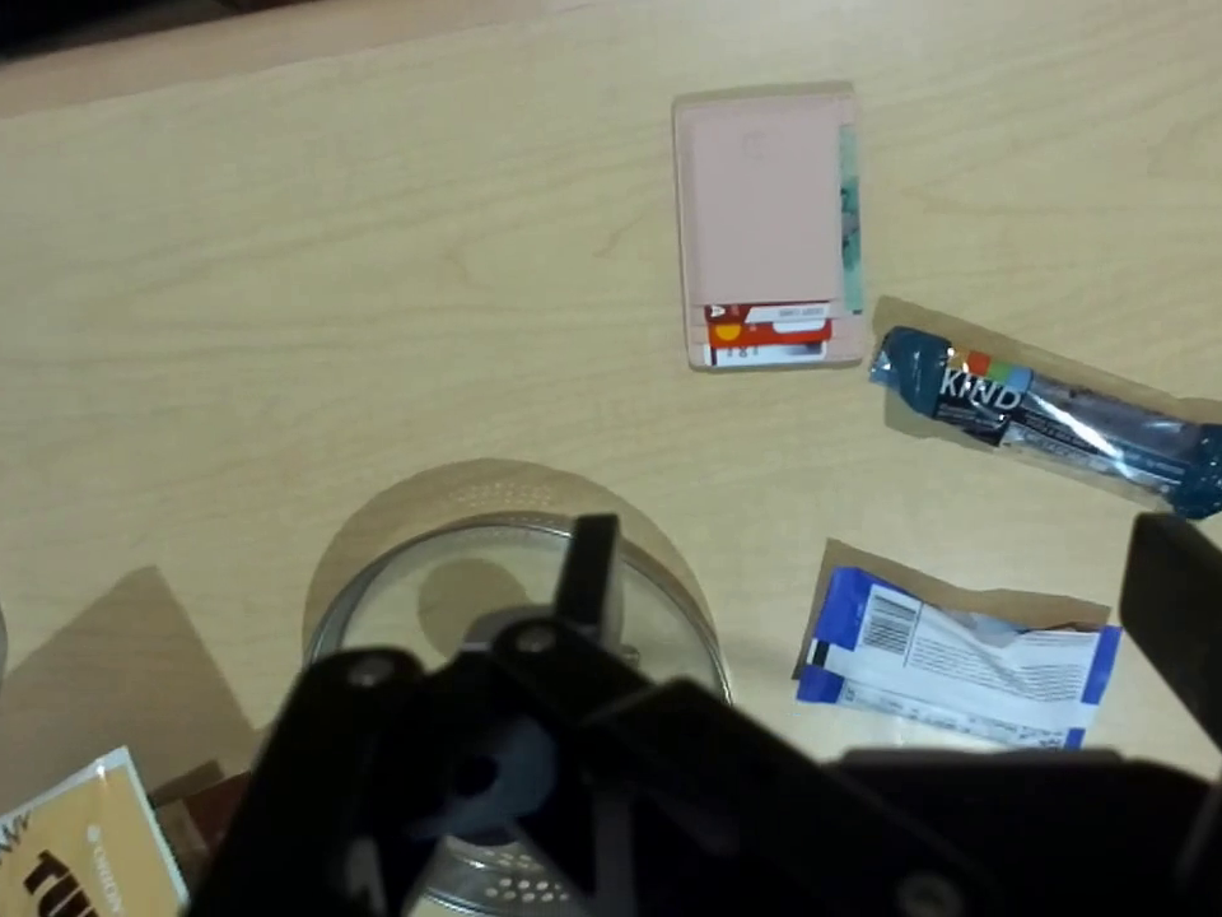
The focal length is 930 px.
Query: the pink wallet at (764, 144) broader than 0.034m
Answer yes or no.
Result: Yes
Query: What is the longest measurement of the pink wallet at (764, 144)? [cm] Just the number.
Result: 11.4
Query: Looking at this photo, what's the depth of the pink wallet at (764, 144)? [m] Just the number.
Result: 0.391
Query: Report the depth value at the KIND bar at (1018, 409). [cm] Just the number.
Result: 40.2
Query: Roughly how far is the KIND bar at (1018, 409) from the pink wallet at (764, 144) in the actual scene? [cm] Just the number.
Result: 15.6
